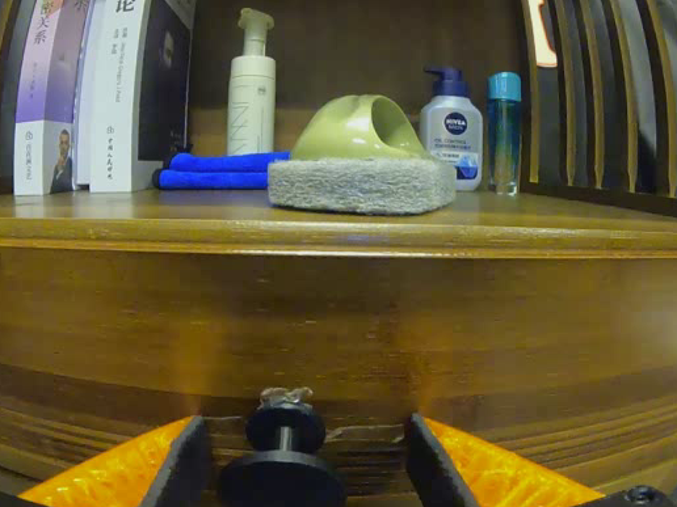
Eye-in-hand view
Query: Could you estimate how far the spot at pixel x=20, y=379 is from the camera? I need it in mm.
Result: 133 mm
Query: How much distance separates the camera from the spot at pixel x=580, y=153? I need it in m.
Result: 0.367 m
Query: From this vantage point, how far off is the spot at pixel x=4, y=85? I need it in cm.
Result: 25.6 cm
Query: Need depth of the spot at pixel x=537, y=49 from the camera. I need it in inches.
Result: 16.3 in
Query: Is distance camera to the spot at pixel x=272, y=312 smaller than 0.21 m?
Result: Yes
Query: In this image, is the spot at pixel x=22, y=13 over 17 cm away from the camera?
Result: Yes
